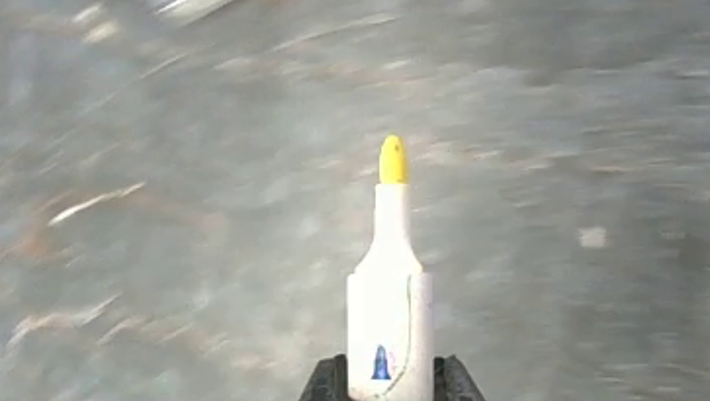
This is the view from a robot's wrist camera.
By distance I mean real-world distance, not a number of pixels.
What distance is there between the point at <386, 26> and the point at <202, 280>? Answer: That's roughly 3.7 inches.
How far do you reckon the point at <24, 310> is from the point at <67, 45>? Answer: Around 3.5 inches.
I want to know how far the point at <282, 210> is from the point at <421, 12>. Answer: They're about 2.7 inches apart.
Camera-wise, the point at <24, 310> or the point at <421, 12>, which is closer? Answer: Closer: the point at <421, 12>
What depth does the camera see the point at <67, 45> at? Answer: It's roughly 10.9 inches from the lens.
